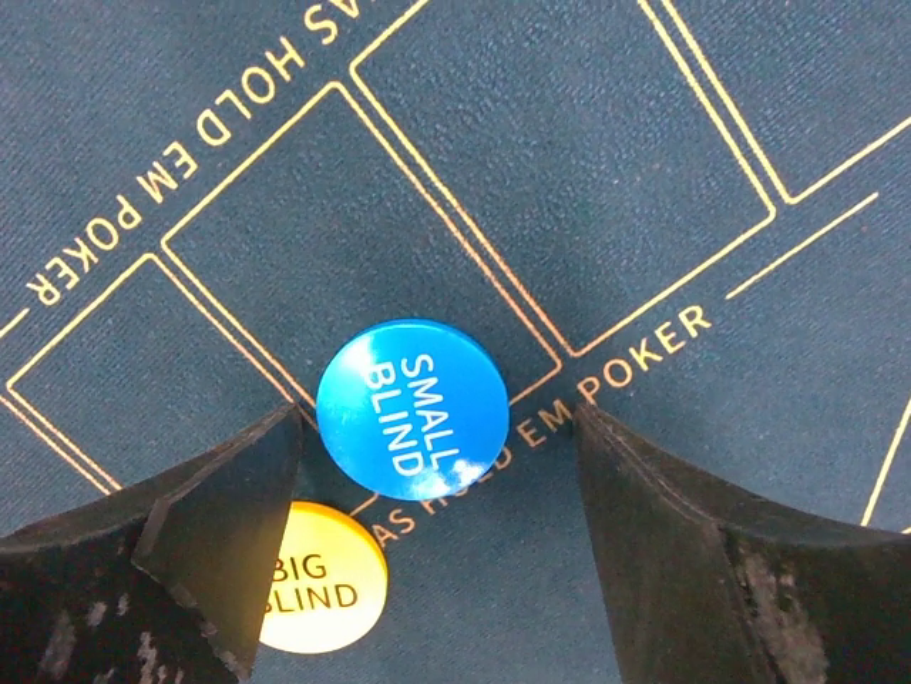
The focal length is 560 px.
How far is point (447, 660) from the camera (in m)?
0.18
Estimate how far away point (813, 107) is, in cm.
12.6
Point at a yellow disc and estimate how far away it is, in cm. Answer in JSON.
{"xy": [325, 582], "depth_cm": 16.2}
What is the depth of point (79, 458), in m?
0.16
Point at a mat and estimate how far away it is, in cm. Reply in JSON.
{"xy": [598, 171], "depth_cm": 13.2}
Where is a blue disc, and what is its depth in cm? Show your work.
Location: (412, 412)
Endpoints: (316, 411), (508, 411)
Size in the image = 508 − 316 = 192 px
Real size ≈ 5.0 cm
Depth = focal length × real size / size in the image = 560 × 5.0 / 192 = 14.6 cm
